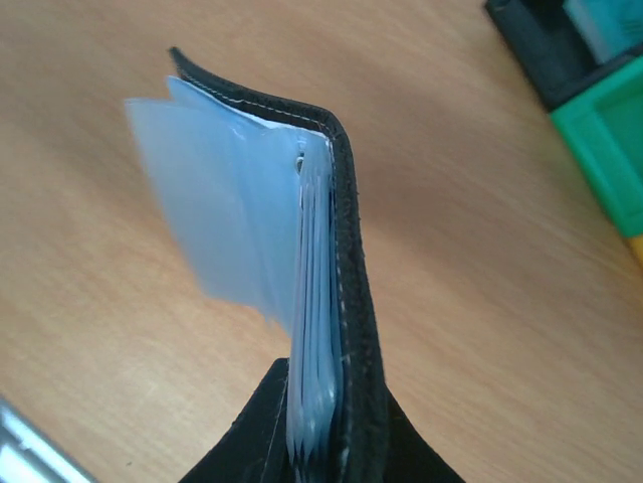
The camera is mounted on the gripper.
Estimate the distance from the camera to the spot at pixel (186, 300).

335mm

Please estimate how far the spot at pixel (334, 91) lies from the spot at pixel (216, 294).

215mm

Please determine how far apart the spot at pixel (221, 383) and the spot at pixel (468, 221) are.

251mm

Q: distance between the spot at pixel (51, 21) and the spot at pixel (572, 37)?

509mm

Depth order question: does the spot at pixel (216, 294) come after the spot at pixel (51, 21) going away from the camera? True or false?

False

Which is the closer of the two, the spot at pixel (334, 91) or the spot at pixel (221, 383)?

The spot at pixel (221, 383)

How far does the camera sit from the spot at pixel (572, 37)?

373mm

